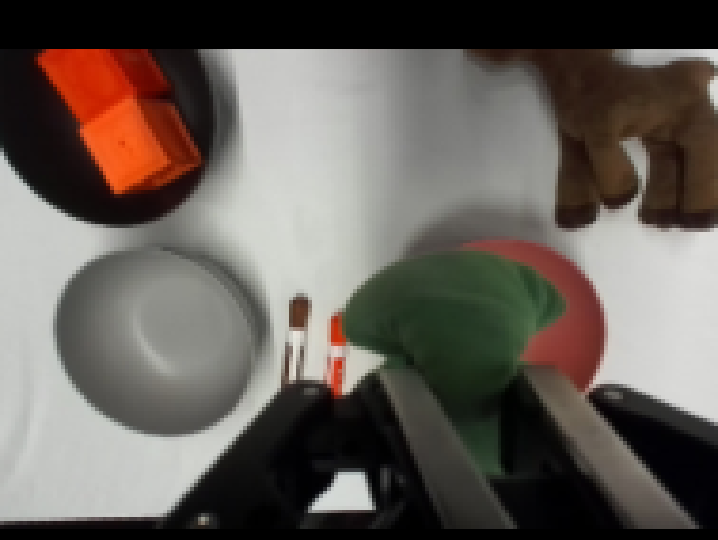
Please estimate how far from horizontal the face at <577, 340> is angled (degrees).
58°.
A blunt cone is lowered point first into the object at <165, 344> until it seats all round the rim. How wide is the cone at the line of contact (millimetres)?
163 mm.
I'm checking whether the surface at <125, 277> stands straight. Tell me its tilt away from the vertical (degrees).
31°.
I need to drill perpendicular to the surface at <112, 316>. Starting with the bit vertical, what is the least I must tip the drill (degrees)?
52°.
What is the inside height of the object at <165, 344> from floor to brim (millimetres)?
56 mm.
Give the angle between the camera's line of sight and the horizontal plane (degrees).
76°.
